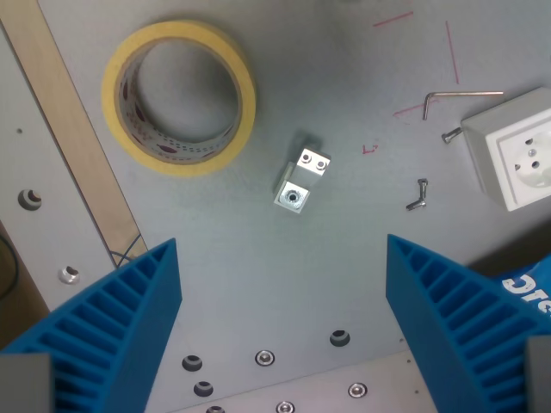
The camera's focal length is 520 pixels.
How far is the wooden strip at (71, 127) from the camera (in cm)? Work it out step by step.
True size ≈ 3.1 cm
Opposite edges: (53, 136), (89, 120)
Apparent size = sqrt((89 - 53)^2 + (136 - 120)^2) = 39 px
Depth = focal length * true size / apparent size = 520 * 3.1 / 39 = 41.3 cm
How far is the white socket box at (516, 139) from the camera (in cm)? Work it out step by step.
True size ≈ 7.6 cm
Opposite edges: (503, 103), (538, 200)
Apparent size = sqrt((538 - 503)^2 + (200 - 103)^2) = 103 px
Depth = focal length * true size / apparent size = 520 * 7.6 / 103 = 38.4 cm
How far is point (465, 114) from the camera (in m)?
0.40
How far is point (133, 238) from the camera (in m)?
0.43
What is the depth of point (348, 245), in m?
0.44
